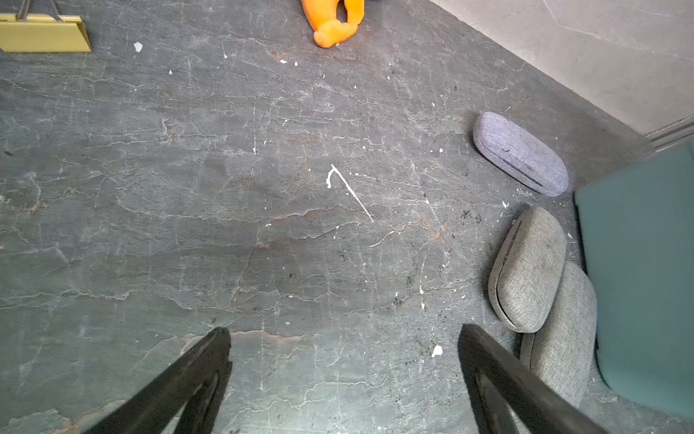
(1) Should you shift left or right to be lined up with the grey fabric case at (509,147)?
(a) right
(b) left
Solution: a
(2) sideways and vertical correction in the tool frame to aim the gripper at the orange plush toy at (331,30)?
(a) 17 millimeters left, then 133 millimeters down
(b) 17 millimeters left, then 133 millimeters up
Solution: b
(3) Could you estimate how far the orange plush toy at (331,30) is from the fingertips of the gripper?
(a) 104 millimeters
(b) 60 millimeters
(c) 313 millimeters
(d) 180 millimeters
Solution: c
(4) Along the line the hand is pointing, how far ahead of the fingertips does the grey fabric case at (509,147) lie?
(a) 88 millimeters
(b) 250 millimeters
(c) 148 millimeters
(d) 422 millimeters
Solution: b
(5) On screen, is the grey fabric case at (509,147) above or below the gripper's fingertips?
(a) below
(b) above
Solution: b
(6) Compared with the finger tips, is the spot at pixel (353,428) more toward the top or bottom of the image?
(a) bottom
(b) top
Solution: a
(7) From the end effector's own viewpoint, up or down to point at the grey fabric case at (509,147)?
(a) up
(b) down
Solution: a
